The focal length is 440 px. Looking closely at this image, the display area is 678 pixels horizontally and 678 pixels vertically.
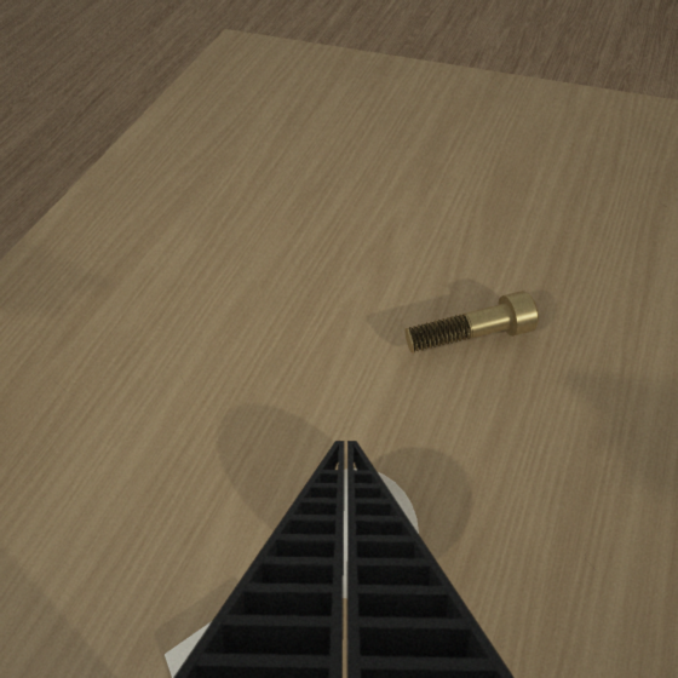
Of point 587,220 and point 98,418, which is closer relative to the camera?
point 98,418

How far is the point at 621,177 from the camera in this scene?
39.6 centimetres

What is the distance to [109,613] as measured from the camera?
0.902ft

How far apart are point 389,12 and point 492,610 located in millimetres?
2636

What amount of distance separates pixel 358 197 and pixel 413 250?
0.267 ft

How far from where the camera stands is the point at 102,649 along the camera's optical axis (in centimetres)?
26.6

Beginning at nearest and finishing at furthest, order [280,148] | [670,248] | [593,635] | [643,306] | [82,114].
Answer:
1. [593,635]
2. [643,306]
3. [670,248]
4. [280,148]
5. [82,114]

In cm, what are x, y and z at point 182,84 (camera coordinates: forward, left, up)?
(54.2, 19.3, 31.4)

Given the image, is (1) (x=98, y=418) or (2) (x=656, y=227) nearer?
(1) (x=98, y=418)

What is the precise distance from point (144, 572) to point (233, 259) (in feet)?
0.828

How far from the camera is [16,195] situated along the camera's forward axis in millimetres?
1837

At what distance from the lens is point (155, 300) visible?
387mm

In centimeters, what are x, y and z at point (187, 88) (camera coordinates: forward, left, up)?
(53.6, 18.5, 30.4)

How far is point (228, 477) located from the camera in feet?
1.007

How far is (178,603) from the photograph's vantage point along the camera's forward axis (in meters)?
0.273

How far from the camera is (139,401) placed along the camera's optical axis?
34.2 cm

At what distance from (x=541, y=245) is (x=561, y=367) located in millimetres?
113
